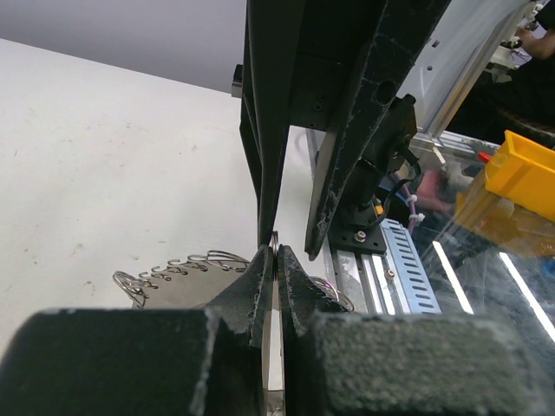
How far apart, point to point, are the yellow bin at pixel column 520, row 173 and the surface at column 437, row 276?
=> Approximately 28.0 cm
Checking: how far is the surface at column 474, row 252 from the surface at column 284, row 127?
=> Approximately 42.0 cm
Is the surface at column 509, row 312 less than 90 cm out from the lens?
=> Yes
The yellow bin at pixel column 520, row 173: how much farther than the surface at column 474, row 252?
=> Approximately 8.5 cm
Estimate the distance from the camera to the surface at column 284, row 127.
=> Approximately 13.8 cm
